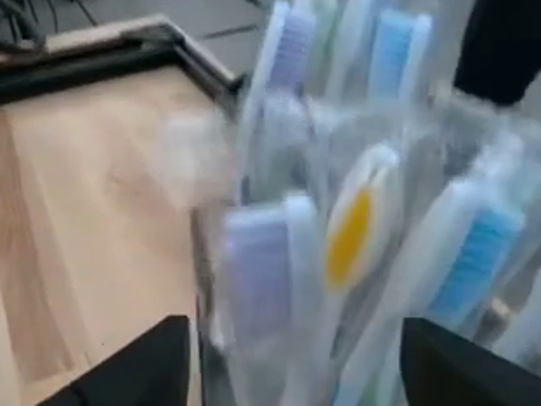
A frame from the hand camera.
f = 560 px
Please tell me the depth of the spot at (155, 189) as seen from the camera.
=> I'd estimate 0.445 m.
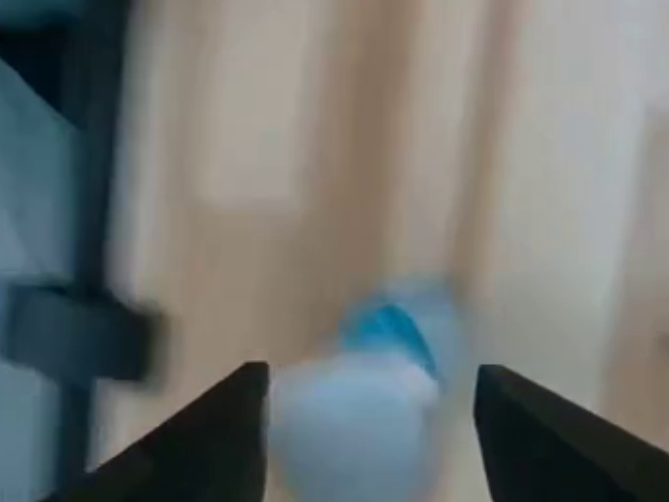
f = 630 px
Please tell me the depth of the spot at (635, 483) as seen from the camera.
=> I'd estimate 0.064 m.
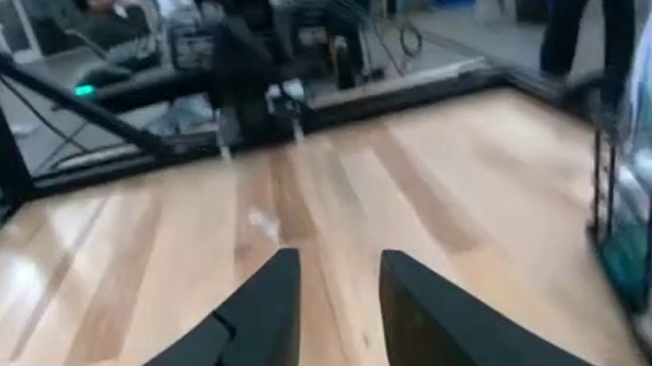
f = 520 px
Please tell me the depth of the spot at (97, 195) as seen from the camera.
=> I'd estimate 0.698 m.
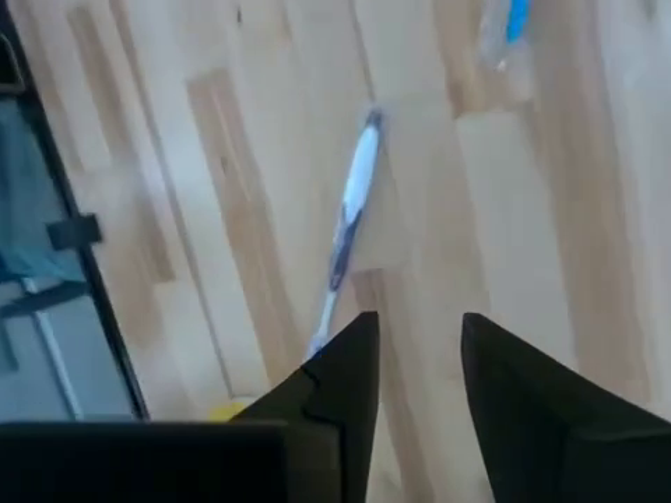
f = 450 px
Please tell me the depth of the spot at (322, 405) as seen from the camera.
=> I'd estimate 0.063 m.
